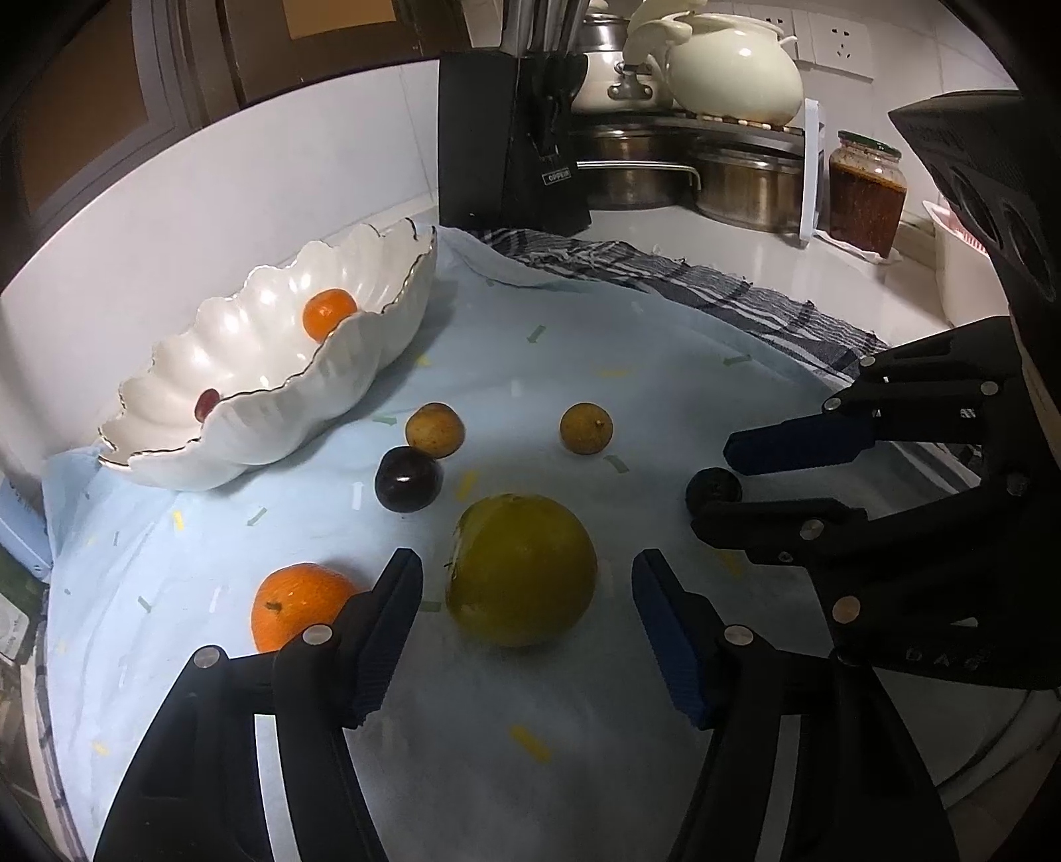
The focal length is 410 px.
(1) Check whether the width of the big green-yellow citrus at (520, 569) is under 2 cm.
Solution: nope
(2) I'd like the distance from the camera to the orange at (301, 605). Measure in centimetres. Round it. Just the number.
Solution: 11
